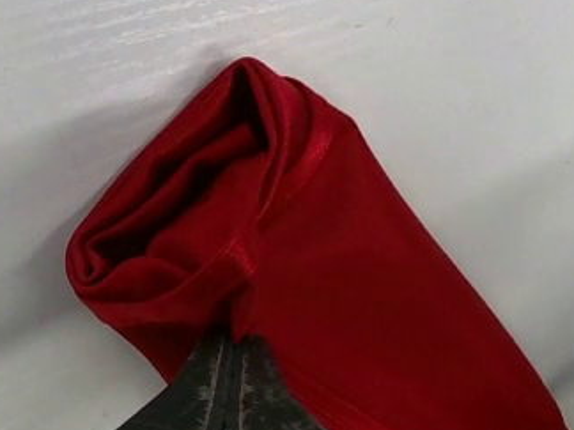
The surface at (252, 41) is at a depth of 0.171 m.
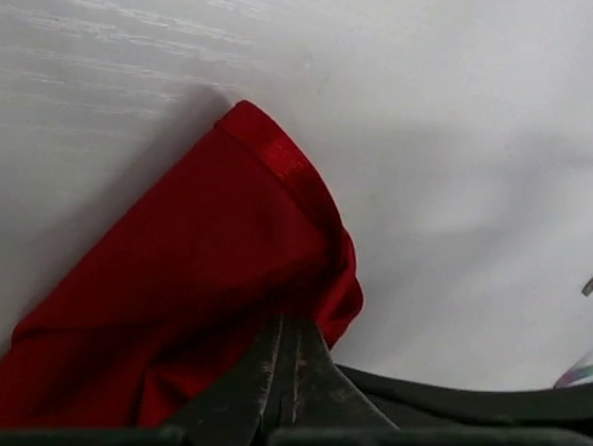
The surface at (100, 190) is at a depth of 0.124 m.
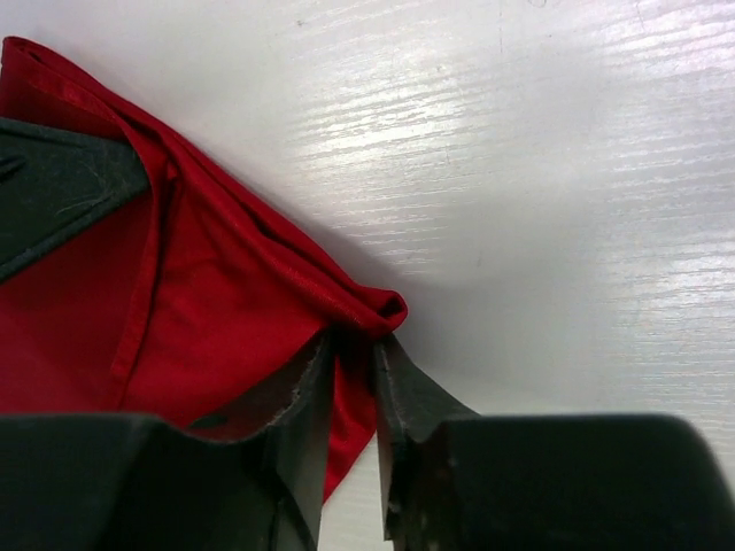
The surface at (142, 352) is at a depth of 0.183 m.
